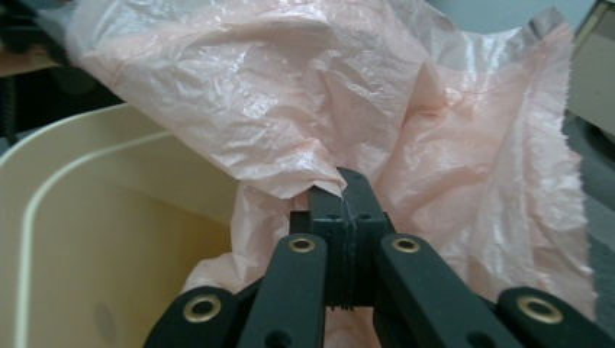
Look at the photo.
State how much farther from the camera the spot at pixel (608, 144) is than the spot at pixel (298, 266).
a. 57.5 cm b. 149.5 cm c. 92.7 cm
b. 149.5 cm
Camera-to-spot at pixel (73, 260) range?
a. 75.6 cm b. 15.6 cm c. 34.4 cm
b. 15.6 cm
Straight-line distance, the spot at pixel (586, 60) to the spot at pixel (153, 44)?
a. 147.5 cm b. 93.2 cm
a. 147.5 cm
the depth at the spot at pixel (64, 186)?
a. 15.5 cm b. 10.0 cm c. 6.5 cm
a. 15.5 cm
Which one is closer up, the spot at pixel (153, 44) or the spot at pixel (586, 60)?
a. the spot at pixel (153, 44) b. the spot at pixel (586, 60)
a. the spot at pixel (153, 44)
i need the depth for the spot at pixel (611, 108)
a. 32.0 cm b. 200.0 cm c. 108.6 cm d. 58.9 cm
c. 108.6 cm
